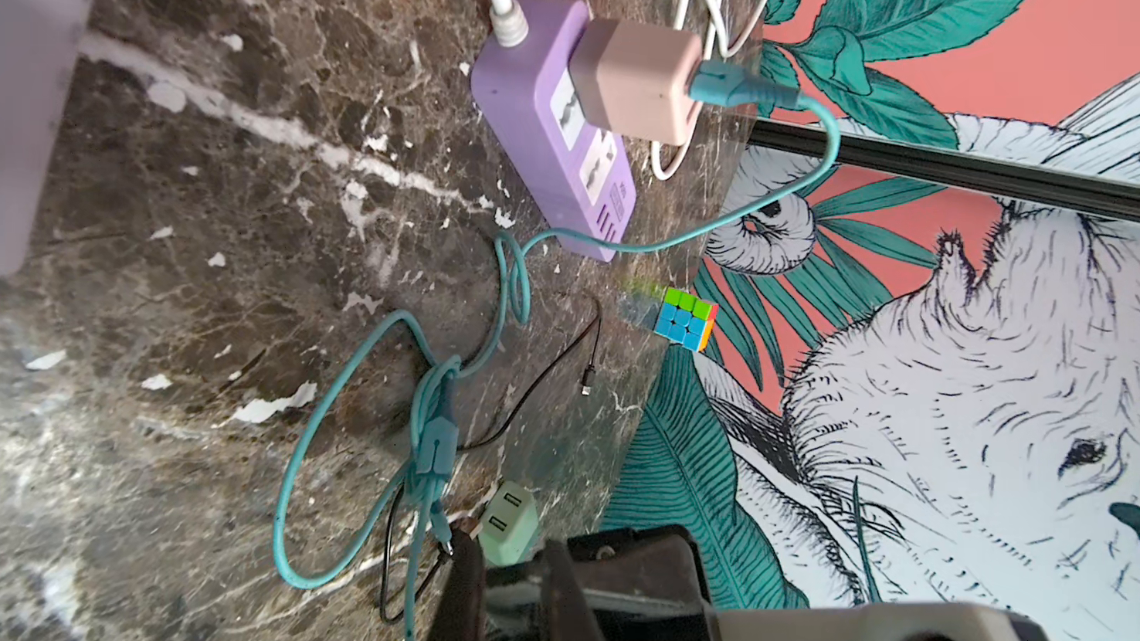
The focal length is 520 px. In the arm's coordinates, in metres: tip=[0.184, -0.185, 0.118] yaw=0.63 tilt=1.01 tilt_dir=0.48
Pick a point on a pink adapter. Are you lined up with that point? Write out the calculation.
Pink adapter: at (638, 80)
Spot straight below the gripper: (183, 348)
Error right in the picture ≈ 0.152 m
Error up in the picture ≈ 0.041 m
Picture right, in the arm's axes = (cos(yaw), sin(yaw)) = (cos(0.63), sin(0.63)) = (0.808, 0.589)
Picture up, in the arm's axes = (-sin(yaw), cos(yaw)) = (-0.589, 0.808)
Move = error right * picture right + error up * picture up = 0.152 * (0.808, 0.589) + 0.041 * (-0.589, 0.808) = (0.099, 0.123) m
Goal = tip + move = (0.184, -0.185) + (0.099, 0.123) = (0.283, -0.062) m
Length of the move = sqrt(0.099^2 + 0.123^2) = 0.158 m
Lined up (within 0.02 m)? 0.158 >= 0.02, so no
